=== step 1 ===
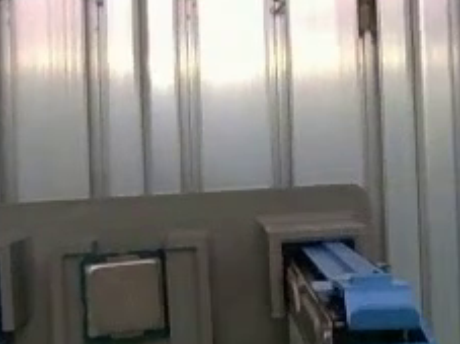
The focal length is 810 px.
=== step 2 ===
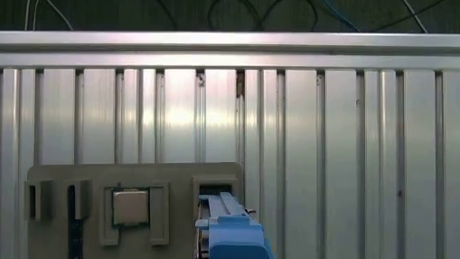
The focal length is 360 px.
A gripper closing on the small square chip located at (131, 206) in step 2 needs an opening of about 32 mm.
